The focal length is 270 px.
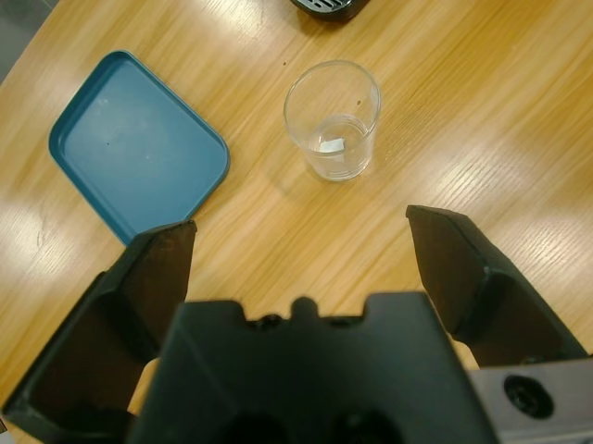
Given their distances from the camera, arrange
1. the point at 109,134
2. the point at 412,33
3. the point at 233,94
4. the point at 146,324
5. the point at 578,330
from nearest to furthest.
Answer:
the point at 146,324, the point at 578,330, the point at 412,33, the point at 233,94, the point at 109,134

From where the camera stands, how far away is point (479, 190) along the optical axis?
0.254m

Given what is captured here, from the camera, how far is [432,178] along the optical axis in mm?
264

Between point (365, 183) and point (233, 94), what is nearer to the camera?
point (365, 183)

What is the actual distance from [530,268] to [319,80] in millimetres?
243

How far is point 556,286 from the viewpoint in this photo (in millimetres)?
236

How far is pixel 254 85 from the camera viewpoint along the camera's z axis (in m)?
0.310

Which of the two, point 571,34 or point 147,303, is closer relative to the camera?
point 147,303

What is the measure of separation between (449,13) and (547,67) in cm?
10.6

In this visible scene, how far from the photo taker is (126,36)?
1.160 feet

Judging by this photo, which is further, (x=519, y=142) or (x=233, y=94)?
(x=233, y=94)

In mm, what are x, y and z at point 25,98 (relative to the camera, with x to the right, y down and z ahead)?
(-410, -210, 390)

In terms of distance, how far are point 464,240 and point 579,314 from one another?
249mm

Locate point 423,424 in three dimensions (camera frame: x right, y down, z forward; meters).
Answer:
(0.017, 0.026, 0.038)

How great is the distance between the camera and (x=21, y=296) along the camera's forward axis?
0.372 meters

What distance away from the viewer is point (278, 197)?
0.977ft

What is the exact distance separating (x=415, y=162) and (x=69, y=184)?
0.428m

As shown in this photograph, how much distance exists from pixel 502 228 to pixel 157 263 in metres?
0.278

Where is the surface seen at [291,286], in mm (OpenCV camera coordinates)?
(-12, 49, 290)

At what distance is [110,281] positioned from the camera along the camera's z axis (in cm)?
7.3

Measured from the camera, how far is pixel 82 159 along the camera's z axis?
0.359 meters

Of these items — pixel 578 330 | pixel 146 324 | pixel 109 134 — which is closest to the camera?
pixel 146 324

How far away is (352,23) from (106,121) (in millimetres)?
322
